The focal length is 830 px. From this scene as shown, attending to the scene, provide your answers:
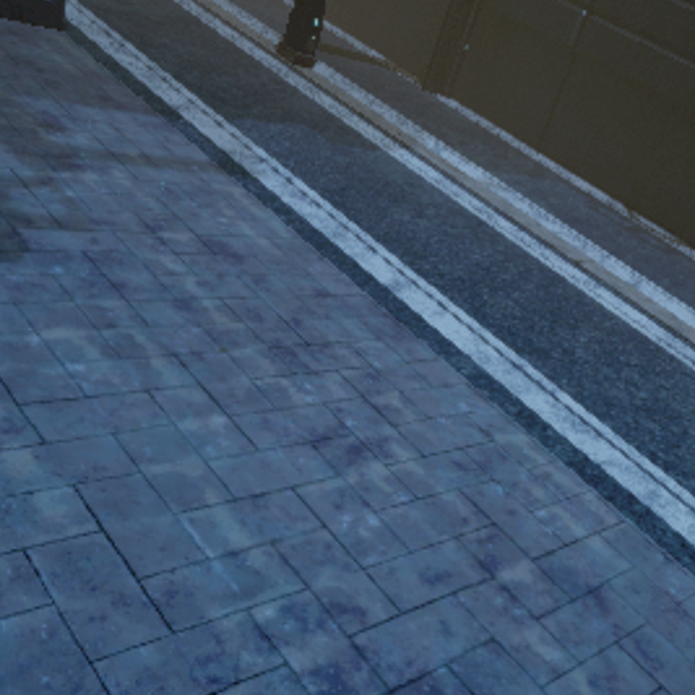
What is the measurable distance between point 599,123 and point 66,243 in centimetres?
1311

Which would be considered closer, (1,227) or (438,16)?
(1,227)

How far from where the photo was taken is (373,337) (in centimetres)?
818

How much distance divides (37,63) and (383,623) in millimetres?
9923

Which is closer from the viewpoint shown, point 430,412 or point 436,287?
point 430,412

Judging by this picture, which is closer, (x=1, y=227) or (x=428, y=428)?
(x=428, y=428)

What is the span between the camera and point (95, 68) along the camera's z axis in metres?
12.9

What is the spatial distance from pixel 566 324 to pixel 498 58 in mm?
11786

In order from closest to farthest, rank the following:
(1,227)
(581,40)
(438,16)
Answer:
(1,227) < (581,40) < (438,16)

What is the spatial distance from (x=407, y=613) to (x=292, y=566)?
2.46 ft

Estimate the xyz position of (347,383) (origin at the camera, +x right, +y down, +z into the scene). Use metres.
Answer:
(0.06, 0.33, 7.26)

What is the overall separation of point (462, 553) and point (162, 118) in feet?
27.2

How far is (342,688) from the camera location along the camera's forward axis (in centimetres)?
444

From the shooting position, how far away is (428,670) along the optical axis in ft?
15.3

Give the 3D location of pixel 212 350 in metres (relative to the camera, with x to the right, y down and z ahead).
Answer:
(-1.00, 0.04, 7.12)

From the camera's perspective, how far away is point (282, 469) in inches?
235

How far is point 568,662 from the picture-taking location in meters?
4.98

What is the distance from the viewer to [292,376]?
7.11 metres

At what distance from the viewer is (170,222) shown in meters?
9.08

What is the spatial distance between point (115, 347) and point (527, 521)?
3.36 metres

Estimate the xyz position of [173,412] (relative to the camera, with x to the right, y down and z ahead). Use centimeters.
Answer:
(-114, 48, 623)

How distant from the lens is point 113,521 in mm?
5133

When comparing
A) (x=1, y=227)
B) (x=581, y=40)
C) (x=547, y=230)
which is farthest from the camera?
(x=581, y=40)
